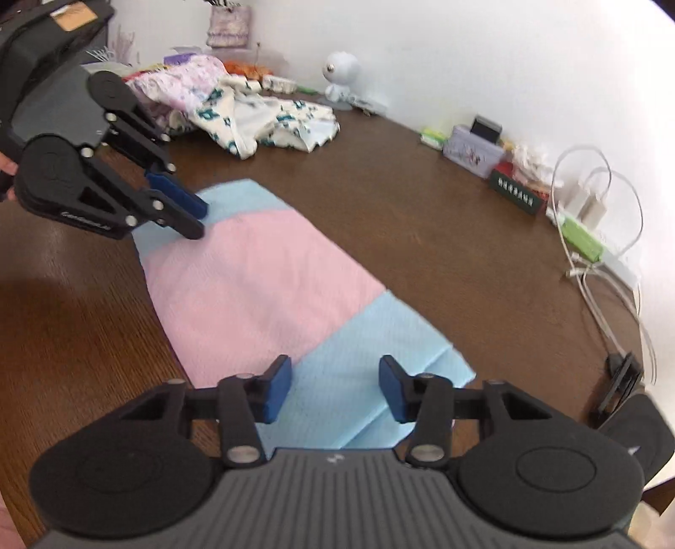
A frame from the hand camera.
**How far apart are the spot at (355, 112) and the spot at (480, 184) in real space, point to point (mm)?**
about 320 millimeters

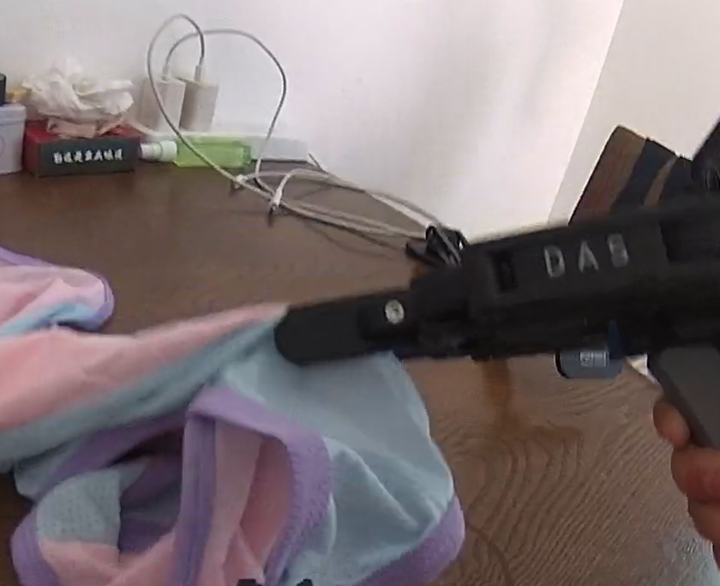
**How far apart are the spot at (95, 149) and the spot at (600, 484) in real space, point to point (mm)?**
about 509 millimeters

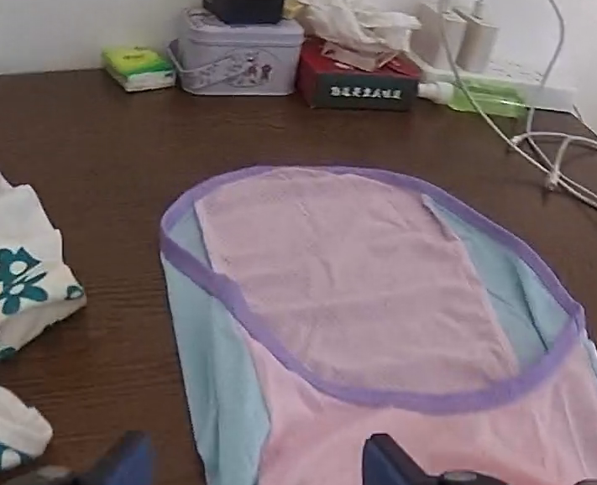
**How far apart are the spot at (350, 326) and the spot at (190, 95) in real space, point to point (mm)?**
about 292 millimeters

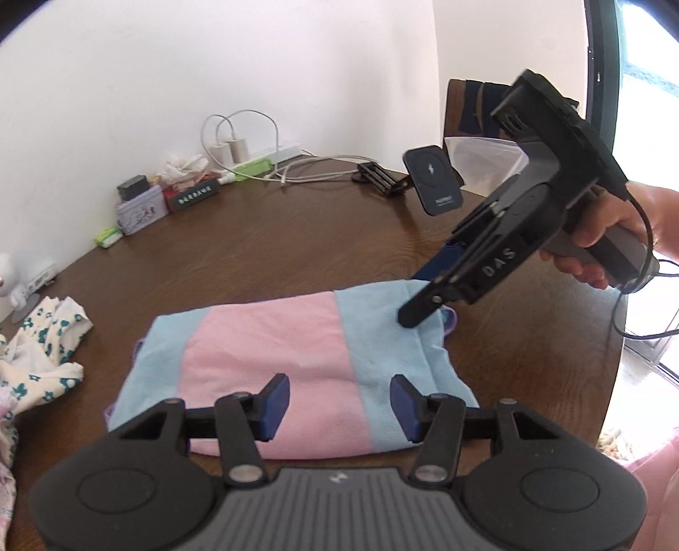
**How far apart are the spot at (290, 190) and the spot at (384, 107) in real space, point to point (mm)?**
about 626 millimeters

